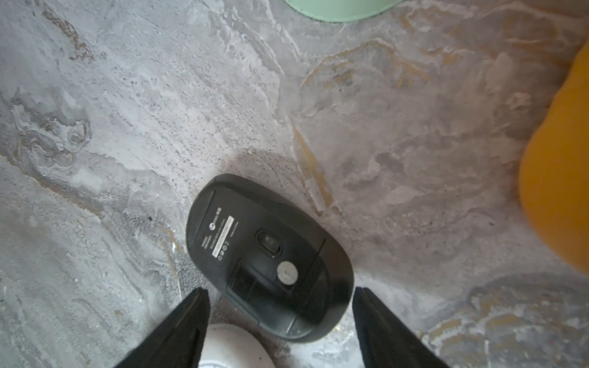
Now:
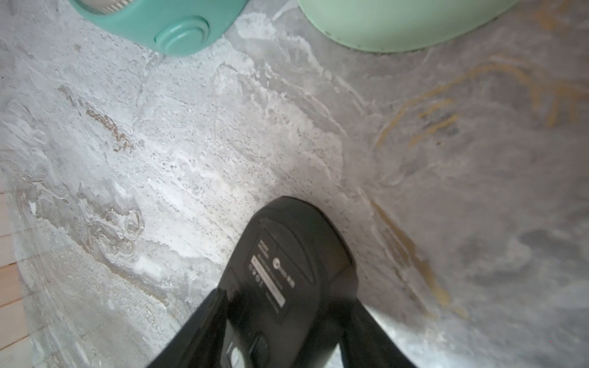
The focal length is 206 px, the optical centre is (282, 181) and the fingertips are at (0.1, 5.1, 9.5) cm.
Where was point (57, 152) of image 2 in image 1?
out of view
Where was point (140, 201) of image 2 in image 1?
[90, 113]
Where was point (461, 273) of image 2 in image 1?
[341, 181]
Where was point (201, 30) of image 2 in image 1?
out of view
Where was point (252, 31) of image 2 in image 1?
out of view
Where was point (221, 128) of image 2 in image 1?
[186, 54]
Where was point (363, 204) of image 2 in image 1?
[287, 129]
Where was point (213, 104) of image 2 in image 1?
[183, 31]
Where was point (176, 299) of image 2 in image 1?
[113, 211]
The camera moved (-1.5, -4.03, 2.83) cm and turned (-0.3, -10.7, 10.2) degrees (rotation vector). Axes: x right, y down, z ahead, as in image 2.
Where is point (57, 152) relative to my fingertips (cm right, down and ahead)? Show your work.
Same point in image 1: out of view, so can't triangulate
Depth by eye ≈ 20.4 cm
Right of the camera ≈ -22.4 cm
Down from the camera ≈ -2.7 cm
Offset = (right, down, depth) − fingertips = (-22.4, -2.7, 20.4) − (0.1, 5.1, 9.5) = (-22.5, -7.8, 10.9) cm
If I closed now, would that point be between the fingertips? no
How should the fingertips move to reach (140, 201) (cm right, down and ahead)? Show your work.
Same point in image 1: (90, 113)
Lens distortion: small, but non-square pixels can throw off triangulation
Depth by eye ≈ 15.6 cm
Right of the camera = (x − centre x) × depth ÷ focal length = (140 − 282) × 15.6 ÷ 206 = -10.8 cm
Down from the camera = (y − centre y) × depth ÷ focal length = (201 − 181) × 15.6 ÷ 206 = 1.5 cm
Offset = (right, down, depth) − fingertips = (-10.8, 1.5, 15.6) − (0.1, 5.1, 9.5) = (-10.9, -3.6, 6.1) cm
If I closed now, would that point be between the fingertips? no
